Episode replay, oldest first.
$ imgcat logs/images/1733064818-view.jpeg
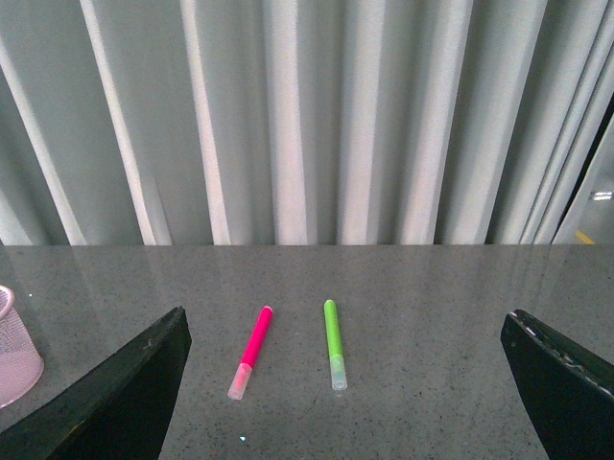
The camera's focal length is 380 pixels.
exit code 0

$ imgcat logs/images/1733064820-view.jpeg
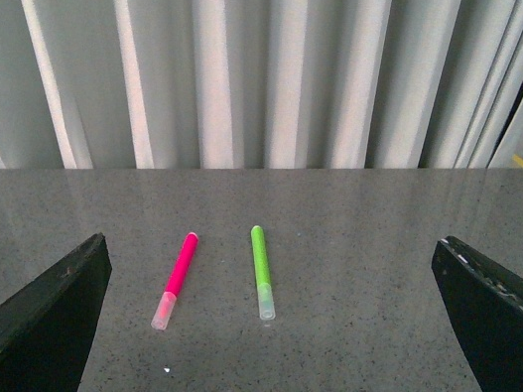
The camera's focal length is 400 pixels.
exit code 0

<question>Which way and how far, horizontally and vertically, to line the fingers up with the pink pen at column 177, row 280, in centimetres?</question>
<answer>left: 6.9, down: 26.3</answer>
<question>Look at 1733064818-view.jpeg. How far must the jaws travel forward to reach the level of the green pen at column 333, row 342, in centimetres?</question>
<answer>24.9</answer>
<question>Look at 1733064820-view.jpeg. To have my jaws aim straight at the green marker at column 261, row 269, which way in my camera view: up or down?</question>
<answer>down</answer>
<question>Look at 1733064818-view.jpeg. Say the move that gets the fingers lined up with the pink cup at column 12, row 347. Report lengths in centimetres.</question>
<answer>left: 30.7, down: 22.1</answer>
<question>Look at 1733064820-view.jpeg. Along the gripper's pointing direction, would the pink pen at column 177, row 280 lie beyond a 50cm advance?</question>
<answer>no</answer>
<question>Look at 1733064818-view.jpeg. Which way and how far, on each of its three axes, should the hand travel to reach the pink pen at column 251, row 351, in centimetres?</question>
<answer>left: 7.2, down: 26.3, forward: 23.3</answer>
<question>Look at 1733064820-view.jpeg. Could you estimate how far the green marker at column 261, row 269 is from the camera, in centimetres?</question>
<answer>44.8</answer>
